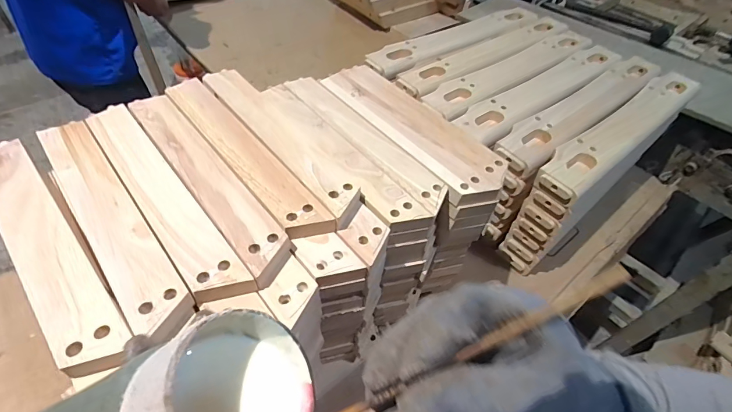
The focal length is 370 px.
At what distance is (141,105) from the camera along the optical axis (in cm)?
43.9

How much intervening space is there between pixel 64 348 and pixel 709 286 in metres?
1.309

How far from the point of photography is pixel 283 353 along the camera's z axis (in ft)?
0.720

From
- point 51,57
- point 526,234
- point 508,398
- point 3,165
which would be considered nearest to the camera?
point 508,398

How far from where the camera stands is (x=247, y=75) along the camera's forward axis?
3.352ft

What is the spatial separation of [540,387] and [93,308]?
30.0cm

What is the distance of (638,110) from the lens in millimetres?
682

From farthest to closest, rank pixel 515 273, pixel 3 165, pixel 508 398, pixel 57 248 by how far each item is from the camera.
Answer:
1. pixel 515 273
2. pixel 3 165
3. pixel 57 248
4. pixel 508 398

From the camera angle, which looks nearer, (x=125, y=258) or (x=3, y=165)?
(x=125, y=258)

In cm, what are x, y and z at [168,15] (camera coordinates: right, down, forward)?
(-62.3, -60.1, 118.0)

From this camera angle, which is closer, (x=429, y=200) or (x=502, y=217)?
(x=429, y=200)

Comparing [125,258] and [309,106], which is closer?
[125,258]

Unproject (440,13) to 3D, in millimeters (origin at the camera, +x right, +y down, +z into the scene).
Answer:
(254, -659, 1283)

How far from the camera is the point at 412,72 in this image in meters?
0.690

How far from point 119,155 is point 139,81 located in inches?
33.84

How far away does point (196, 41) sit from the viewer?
110.3 centimetres

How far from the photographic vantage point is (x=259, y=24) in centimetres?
120.0

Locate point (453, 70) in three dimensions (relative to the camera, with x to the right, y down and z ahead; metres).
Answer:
(0.165, -0.255, 0.703)

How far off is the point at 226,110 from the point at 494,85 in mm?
482

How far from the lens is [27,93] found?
2.123m

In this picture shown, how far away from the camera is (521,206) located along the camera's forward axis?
23.14 inches

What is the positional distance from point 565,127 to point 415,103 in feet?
0.890

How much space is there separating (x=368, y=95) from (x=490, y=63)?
1.104 feet
